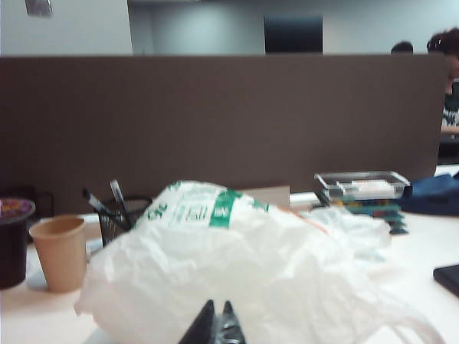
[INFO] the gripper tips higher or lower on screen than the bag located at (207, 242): Lower
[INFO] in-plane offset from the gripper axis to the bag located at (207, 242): Left by 1.5 in / down by 5.8 in
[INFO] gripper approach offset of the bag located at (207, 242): 8.1 in
